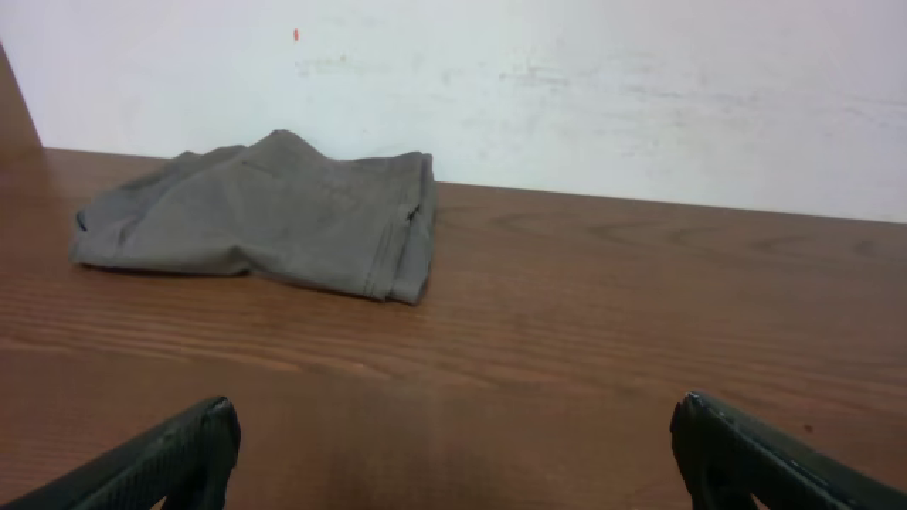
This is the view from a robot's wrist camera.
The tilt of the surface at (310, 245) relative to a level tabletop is 12°.
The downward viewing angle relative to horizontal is 32°.
